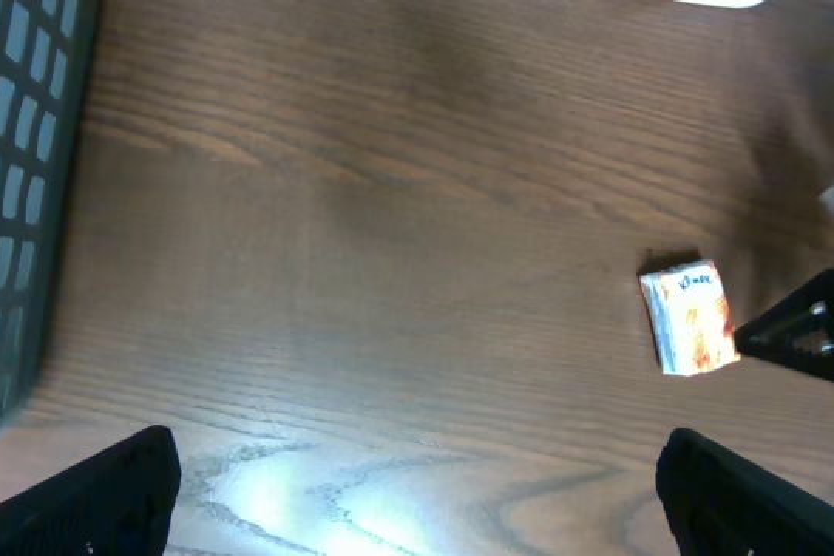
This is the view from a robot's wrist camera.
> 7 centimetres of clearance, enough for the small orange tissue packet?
Yes
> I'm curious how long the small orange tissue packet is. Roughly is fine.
Approx. 7 centimetres
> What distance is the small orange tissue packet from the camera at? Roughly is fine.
Approx. 34 centimetres
